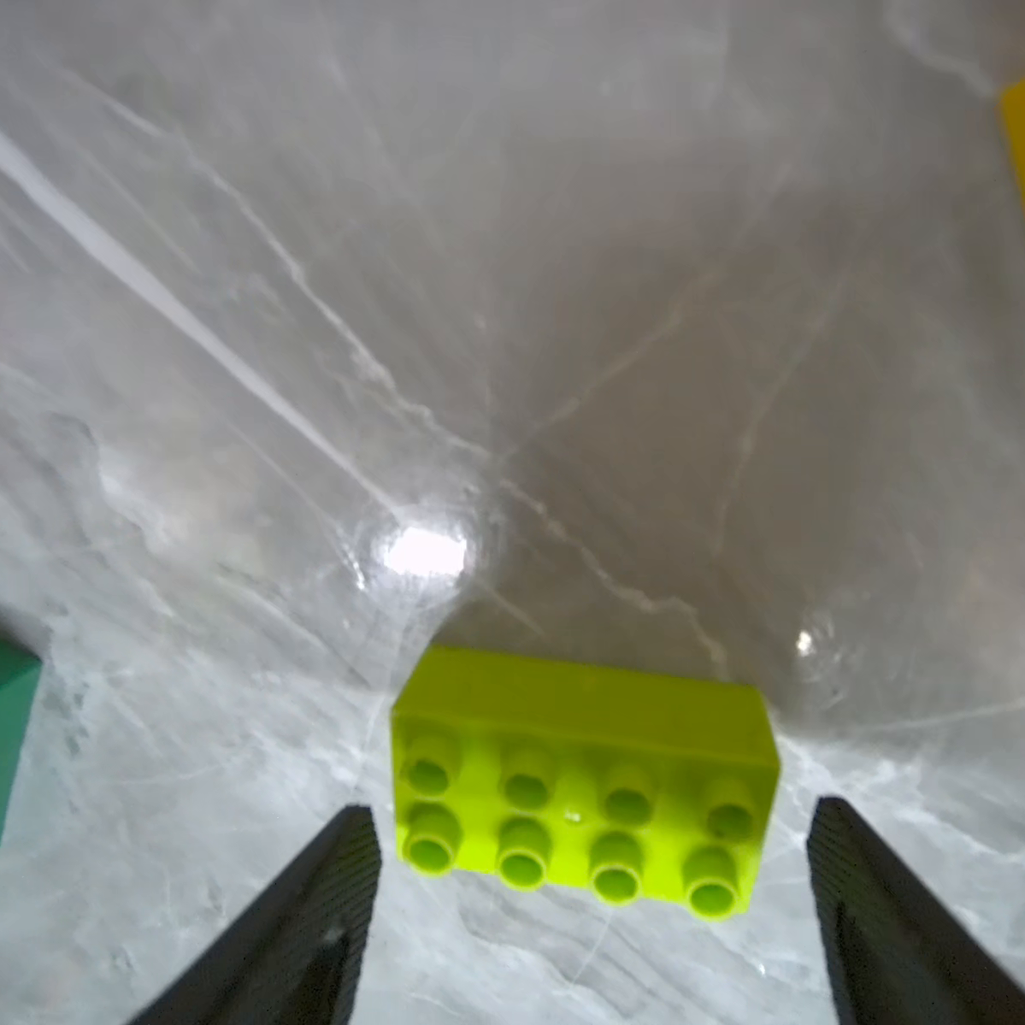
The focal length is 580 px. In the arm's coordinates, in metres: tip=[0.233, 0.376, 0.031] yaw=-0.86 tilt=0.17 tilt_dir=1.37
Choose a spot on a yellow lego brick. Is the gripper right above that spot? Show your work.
Yellow lego brick: at (574, 774)
Going straight down, the gripper lands at: (581, 834)
Offset right in the image ≈ -0.001 m
Offset up in the image ≈ 0.011 m
Image right, in the arm's axes = (cos(yaw), sin(yaw)) = (cos(-0.86), sin(-0.86)) = (0.652, -0.758)
Image up, in the arm's axes = (-sin(yaw), cos(yaw)) = (0.758, 0.652)
Move = offset right * image right + offset up * image up = -0.001 * (0.652, -0.758) + 0.011 * (0.758, 0.652) = (0.008, 0.008) m
Target = tip + move = (0.233, 0.376) + (0.008, 0.008) = (0.241, 0.384) m
Distance to move = sqrt(0.008^2 + 0.008^2) = 0.011 m
Lined up (within 0.02 m)? 0.011 < 0.02, so yes
